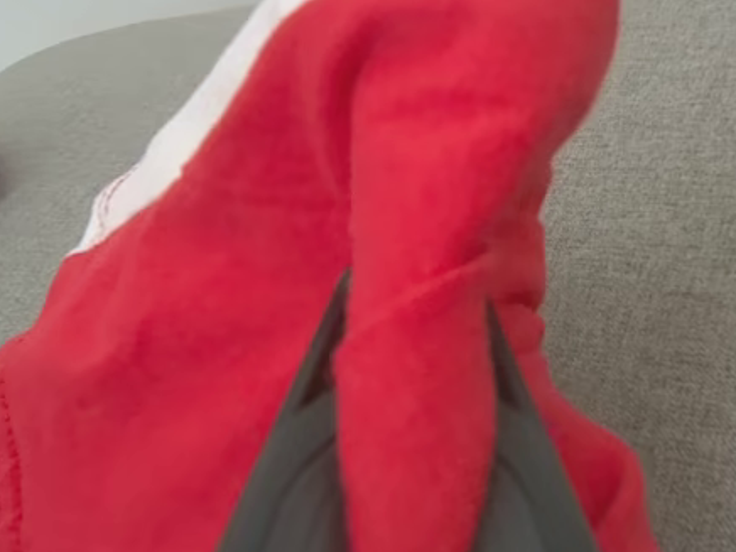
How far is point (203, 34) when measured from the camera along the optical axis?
417 millimetres

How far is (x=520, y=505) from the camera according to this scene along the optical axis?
2.65 inches

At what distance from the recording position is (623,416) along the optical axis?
0.545 feet

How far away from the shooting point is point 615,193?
0.21 meters

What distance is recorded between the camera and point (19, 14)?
0.81m

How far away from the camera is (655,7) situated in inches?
10.32

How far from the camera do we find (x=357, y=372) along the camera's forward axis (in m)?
0.08

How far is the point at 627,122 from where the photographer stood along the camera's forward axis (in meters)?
0.22

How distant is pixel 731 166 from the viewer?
0.638 feet

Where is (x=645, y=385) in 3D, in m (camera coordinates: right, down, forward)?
(0.056, 0.022, 0.168)
